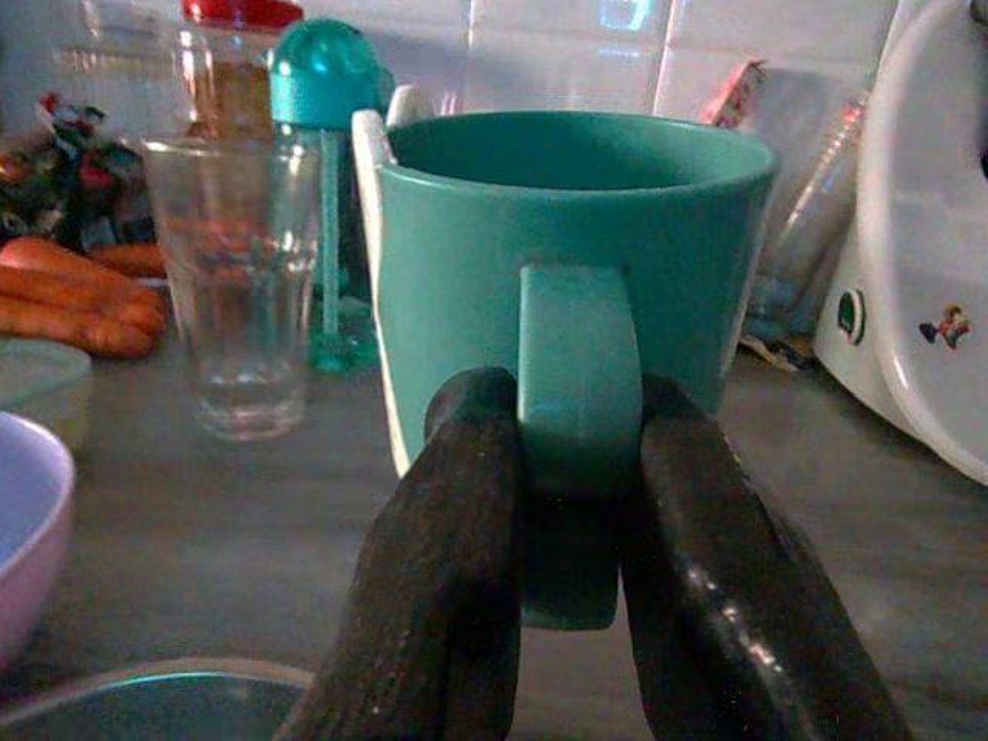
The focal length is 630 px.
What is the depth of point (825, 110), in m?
0.560
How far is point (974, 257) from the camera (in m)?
0.357
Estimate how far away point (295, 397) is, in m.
0.346
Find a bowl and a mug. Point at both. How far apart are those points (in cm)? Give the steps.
Bowl: pixel (36, 462), depth: about 19.1 cm
Mug: pixel (571, 250), depth: about 9.3 cm
Difference across the image: about 15.9 cm
Depth difference = 19.1 - 9.3 = 9.8 cm
Distance = sqrt(difference across the image^2 + depth difference^2) = sqrt(15.9^2 + 9.8^2) = 18.7 cm
